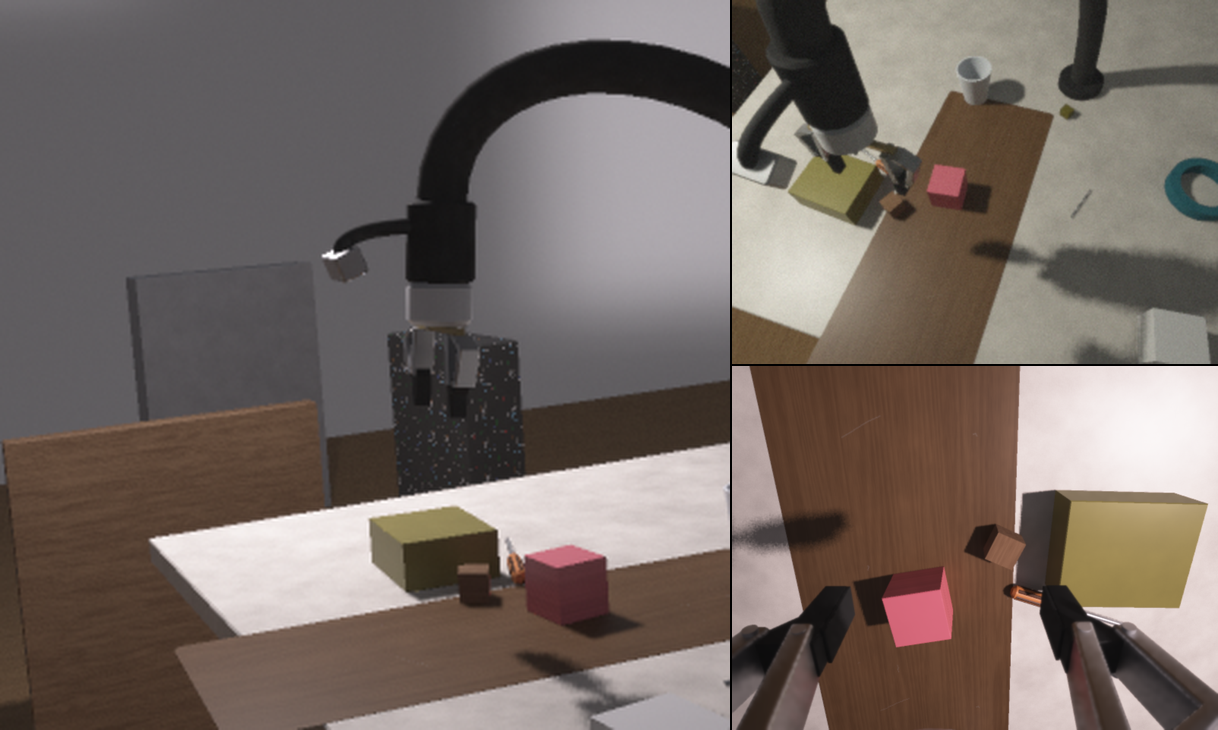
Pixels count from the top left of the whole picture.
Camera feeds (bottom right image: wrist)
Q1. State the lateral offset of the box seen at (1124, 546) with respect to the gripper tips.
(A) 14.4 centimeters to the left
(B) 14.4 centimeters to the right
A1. (B)

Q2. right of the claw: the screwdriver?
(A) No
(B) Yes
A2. (B)

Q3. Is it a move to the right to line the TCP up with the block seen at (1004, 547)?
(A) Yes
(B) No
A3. (A)

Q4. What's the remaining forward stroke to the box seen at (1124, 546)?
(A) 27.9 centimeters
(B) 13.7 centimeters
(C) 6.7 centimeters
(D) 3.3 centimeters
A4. (B)

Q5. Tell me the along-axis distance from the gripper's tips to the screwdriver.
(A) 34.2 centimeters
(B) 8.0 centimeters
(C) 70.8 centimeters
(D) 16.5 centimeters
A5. (D)

